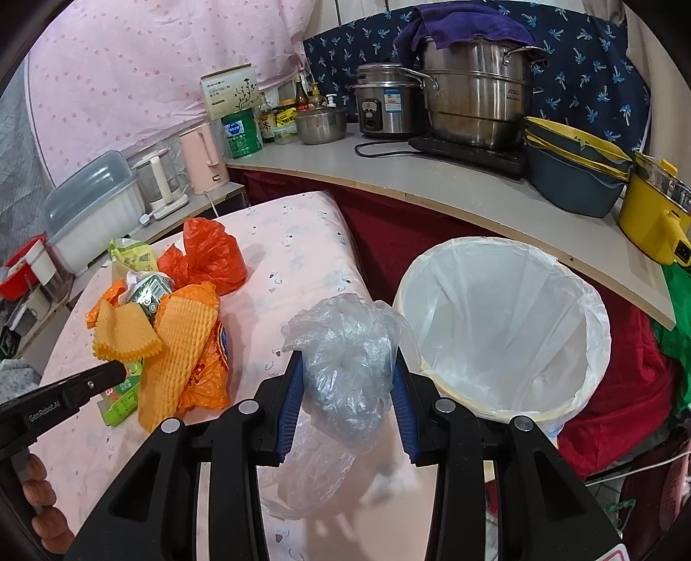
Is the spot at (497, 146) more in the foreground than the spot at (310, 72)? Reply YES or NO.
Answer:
YES
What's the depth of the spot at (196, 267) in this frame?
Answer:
12.0 inches
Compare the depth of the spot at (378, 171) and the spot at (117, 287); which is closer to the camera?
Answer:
the spot at (117, 287)
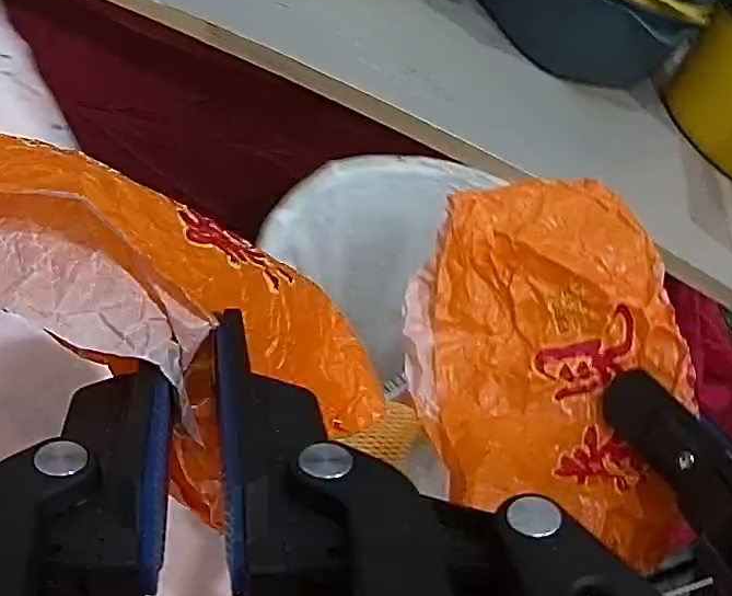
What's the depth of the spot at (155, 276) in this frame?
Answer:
4.4 inches
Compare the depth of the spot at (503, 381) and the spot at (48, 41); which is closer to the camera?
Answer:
the spot at (503, 381)
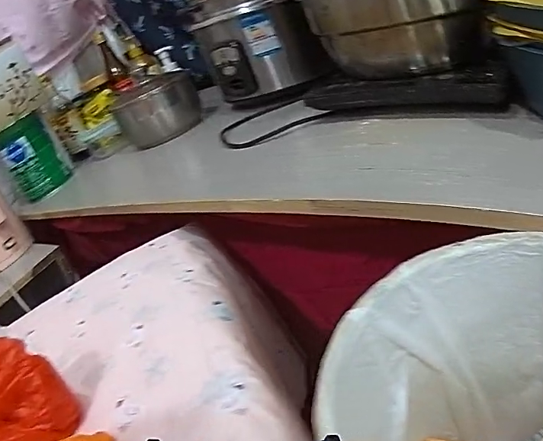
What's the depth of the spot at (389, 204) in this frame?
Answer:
15.7 inches
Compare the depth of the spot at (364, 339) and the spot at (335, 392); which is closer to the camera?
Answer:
the spot at (335, 392)
